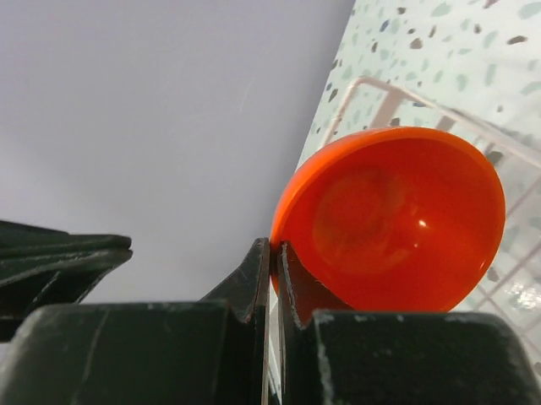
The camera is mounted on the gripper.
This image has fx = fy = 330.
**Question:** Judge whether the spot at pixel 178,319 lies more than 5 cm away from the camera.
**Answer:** No.

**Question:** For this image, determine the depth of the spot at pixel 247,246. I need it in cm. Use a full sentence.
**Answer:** From the lens, the spot at pixel 247,246 is about 71 cm away.

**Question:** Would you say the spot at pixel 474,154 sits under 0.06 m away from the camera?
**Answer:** No.

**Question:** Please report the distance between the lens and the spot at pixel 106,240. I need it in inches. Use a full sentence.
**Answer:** Along the camera's viewing axis, the spot at pixel 106,240 is 7 in out.

